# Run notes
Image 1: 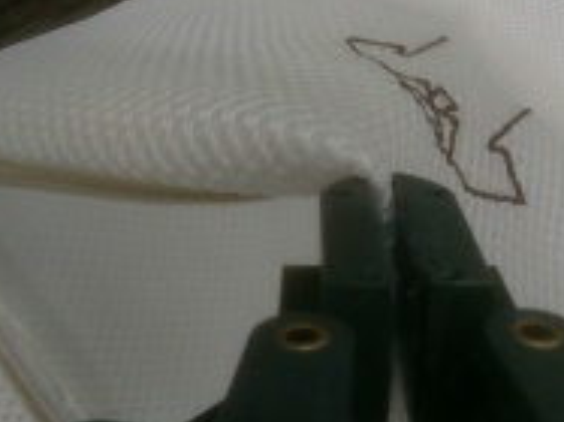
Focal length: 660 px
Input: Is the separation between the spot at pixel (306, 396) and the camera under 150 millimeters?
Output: Yes.
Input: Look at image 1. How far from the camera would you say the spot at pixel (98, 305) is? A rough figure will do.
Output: The camera is 210 millimeters from the spot at pixel (98, 305).
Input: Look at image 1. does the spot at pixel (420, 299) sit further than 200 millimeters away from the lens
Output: No.
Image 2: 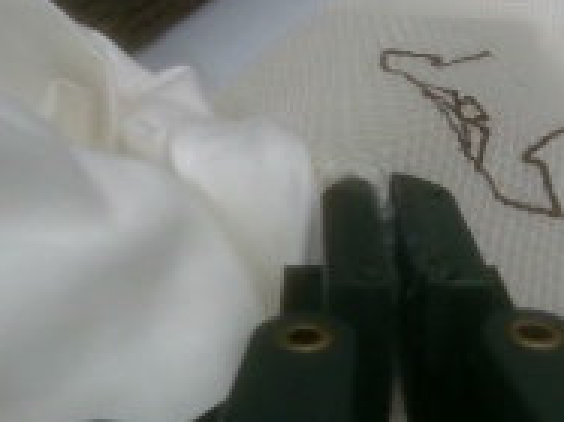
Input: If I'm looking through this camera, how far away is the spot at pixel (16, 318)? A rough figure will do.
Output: Roughly 151 millimeters from the viewpoint.
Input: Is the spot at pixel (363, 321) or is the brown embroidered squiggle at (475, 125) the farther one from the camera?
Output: The brown embroidered squiggle at (475, 125) is further.
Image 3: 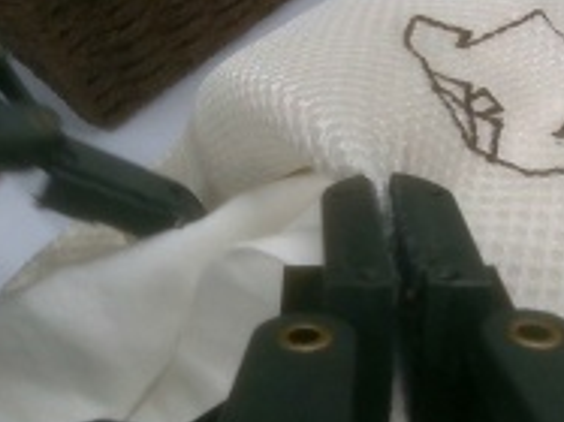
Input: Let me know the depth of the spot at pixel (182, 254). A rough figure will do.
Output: The camera is 166 millimeters from the spot at pixel (182, 254).
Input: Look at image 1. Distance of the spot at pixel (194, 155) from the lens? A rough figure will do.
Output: Its depth is about 134 millimeters.
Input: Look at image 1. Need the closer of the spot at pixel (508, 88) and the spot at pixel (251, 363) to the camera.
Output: The spot at pixel (251, 363) is nearer.
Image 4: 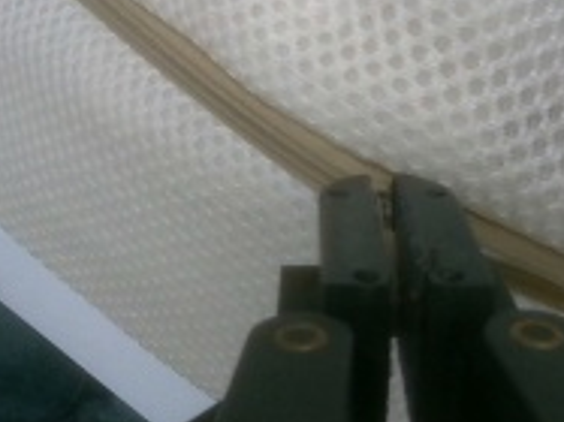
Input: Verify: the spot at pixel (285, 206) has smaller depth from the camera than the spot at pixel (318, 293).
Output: No.
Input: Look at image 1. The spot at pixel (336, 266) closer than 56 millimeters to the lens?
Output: No.
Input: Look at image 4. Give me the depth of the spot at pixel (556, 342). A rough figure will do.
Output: I'd estimate 66 millimeters.
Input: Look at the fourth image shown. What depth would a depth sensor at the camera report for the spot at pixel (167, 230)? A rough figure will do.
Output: Around 142 millimeters.
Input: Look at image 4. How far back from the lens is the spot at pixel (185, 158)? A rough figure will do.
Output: It's 130 millimeters away.
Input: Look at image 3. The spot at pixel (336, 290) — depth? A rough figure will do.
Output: Maybe 79 millimeters.
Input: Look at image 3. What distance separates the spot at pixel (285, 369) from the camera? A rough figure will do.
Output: The spot at pixel (285, 369) sits about 66 millimeters away.
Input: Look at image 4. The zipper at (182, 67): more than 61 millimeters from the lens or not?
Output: Yes.
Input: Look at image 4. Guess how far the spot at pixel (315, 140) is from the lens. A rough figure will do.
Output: Roughly 110 millimeters.
